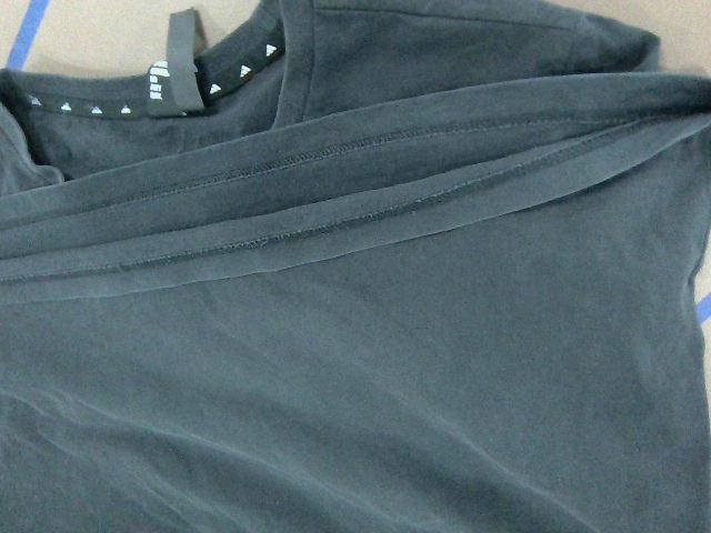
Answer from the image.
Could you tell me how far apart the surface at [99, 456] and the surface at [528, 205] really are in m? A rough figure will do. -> 0.36m
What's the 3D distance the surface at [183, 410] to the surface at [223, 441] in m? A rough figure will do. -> 0.04m
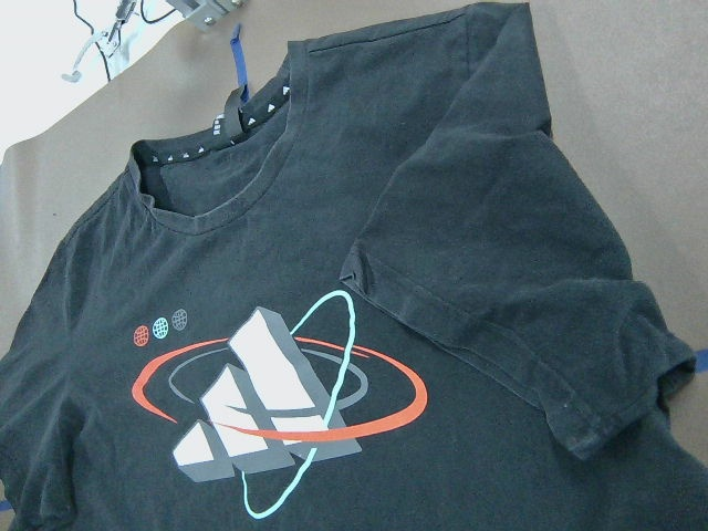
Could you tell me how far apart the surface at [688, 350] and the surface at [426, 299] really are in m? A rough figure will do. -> 0.13m
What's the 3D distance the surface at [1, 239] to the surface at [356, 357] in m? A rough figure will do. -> 0.50m
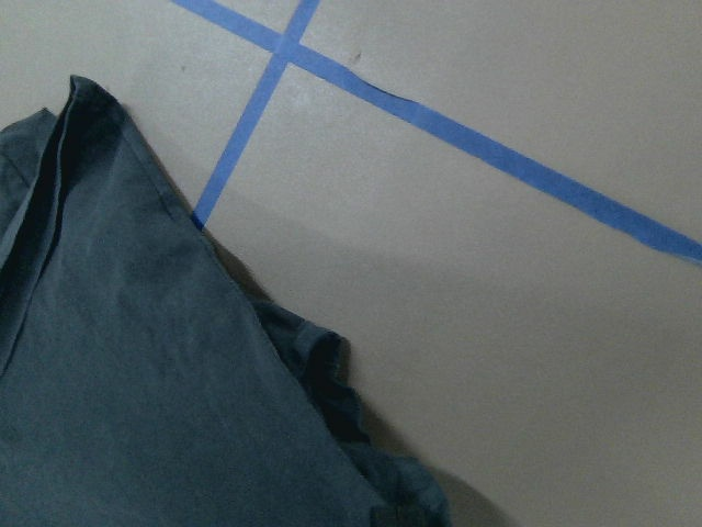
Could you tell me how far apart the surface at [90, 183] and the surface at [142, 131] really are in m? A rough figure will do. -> 0.04m
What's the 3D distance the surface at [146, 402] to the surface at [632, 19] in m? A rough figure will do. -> 0.28m
